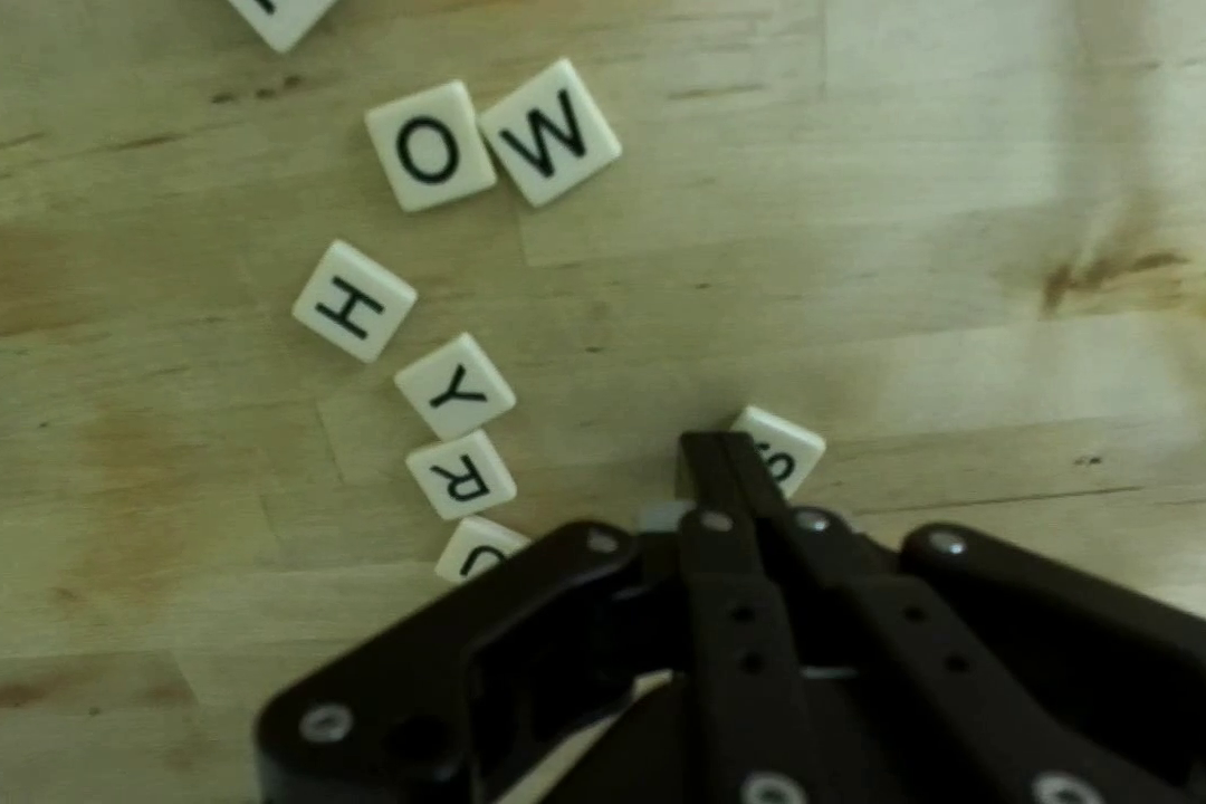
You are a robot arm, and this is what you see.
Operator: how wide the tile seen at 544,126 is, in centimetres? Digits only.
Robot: 1.9
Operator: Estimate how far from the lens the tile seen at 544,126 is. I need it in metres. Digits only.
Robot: 0.141
